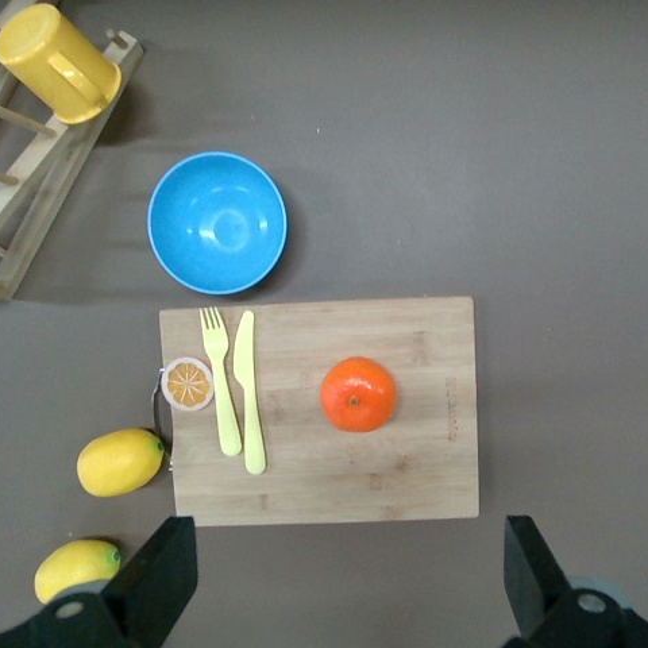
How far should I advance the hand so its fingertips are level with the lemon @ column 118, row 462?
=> 35.1 cm.
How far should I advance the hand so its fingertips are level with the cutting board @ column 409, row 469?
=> 38.4 cm.
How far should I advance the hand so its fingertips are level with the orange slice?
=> 38.5 cm.
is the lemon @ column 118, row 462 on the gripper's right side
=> No.
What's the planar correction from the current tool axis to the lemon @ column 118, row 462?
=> Left by 25.9 cm and down by 10.2 cm.
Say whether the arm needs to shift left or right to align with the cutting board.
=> Right.
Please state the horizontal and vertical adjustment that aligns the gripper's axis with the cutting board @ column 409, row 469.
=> Right by 3.6 cm and down by 12.0 cm.
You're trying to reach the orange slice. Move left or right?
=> Left.
